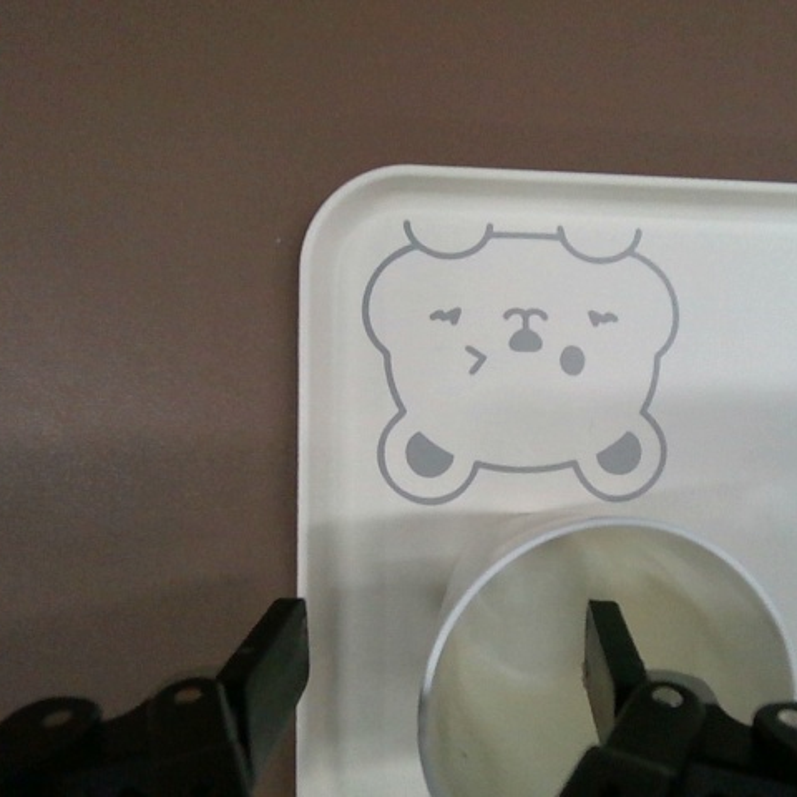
Does the hand's line of travel pass the cup near (513, 681) at a distance of 4.5 cm or less? Yes or no? Yes.
What advance is still needed to bring the fingertips level with the cup near (513, 681)? Approximately 3.2 cm.
